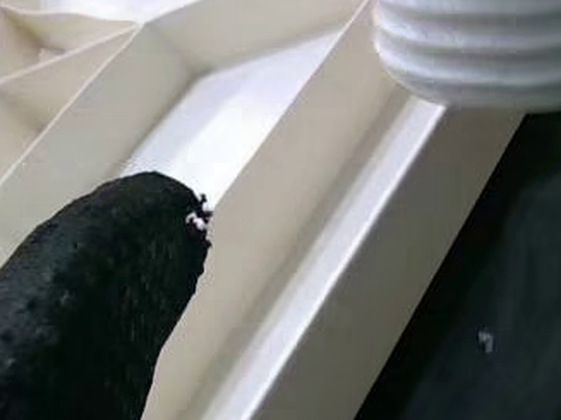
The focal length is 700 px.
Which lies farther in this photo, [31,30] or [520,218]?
[31,30]

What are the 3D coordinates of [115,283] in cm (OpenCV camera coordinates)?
(-1.7, 0.7, 7.6)

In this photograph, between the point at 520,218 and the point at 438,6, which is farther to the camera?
the point at 520,218

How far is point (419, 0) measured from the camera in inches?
3.83

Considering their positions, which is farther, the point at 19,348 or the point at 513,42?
the point at 513,42

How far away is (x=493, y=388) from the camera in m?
0.15

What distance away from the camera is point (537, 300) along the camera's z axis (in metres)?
0.16

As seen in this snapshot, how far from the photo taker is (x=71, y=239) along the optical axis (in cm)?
7.7

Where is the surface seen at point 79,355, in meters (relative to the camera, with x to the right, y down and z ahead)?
(-0.018, 0.013, 0.069)

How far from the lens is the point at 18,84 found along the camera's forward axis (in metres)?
0.32

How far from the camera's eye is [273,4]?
0.861ft

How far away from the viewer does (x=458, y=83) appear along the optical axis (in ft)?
0.33

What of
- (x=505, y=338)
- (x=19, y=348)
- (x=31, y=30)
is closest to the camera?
(x=19, y=348)

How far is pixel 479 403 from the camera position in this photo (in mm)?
152

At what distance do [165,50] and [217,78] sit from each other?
0.082 feet

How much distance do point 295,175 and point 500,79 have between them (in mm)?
107

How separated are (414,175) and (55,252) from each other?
103 millimetres

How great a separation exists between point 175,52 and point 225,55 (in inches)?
0.86

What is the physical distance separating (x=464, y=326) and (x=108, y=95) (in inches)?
7.02

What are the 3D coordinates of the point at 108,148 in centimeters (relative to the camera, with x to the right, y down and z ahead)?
(-6.8, -2.5, 28.4)

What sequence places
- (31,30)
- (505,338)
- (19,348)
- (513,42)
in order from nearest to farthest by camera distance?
(19,348) → (513,42) → (505,338) → (31,30)

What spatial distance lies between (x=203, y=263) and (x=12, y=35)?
0.32 m

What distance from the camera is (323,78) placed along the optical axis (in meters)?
0.20
